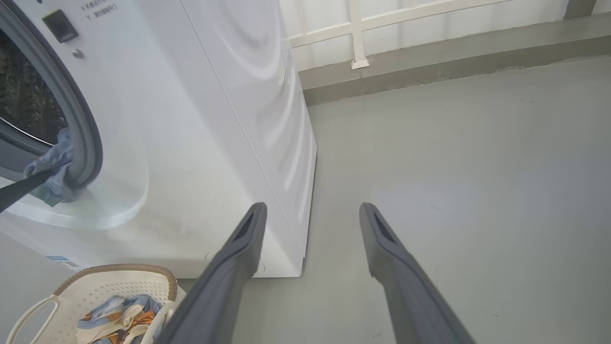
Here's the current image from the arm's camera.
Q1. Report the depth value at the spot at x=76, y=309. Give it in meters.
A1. 0.402 m.

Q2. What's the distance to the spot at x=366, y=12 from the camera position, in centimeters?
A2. 79.8 cm.

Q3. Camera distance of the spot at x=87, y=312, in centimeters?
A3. 41.8 cm.

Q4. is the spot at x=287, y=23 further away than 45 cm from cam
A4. Yes.

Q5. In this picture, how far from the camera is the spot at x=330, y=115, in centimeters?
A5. 82.0 cm.

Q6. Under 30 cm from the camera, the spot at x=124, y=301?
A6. No.

